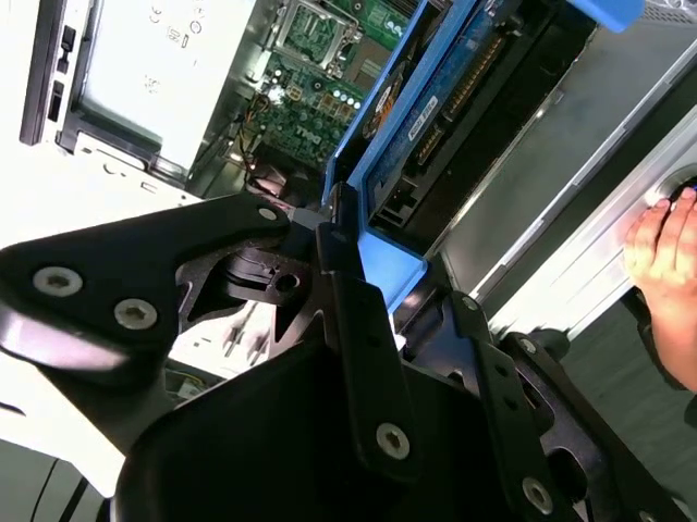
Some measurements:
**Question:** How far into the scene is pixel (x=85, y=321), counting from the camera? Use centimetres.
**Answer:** 6.2

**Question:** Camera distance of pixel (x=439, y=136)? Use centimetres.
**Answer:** 13.5

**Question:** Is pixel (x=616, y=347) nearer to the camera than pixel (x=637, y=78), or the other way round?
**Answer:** pixel (x=637, y=78)

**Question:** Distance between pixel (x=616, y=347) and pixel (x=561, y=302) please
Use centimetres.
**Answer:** 145.5

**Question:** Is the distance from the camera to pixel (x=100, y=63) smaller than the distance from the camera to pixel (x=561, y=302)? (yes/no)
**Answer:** Yes.

